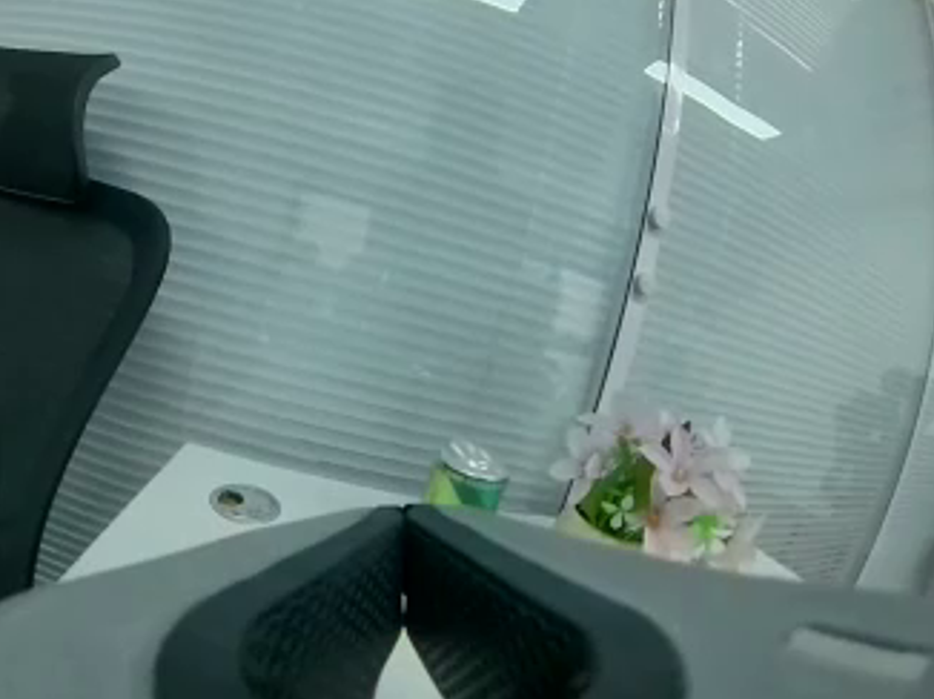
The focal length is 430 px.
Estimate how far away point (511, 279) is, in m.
0.548
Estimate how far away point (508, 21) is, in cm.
52.2
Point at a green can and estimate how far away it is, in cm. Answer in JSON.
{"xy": [468, 479], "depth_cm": 32.1}
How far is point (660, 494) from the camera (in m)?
0.282
